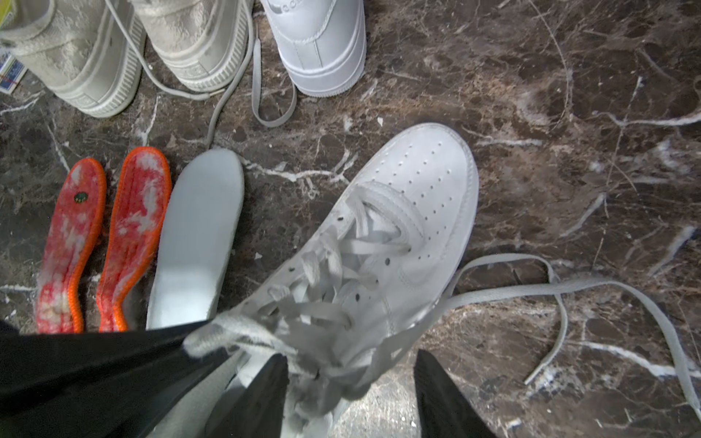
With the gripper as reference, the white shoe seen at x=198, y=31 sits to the left.
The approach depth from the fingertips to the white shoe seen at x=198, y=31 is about 20.5 cm.
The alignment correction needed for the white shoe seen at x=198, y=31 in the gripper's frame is 13.5 cm to the left and 13.5 cm up.
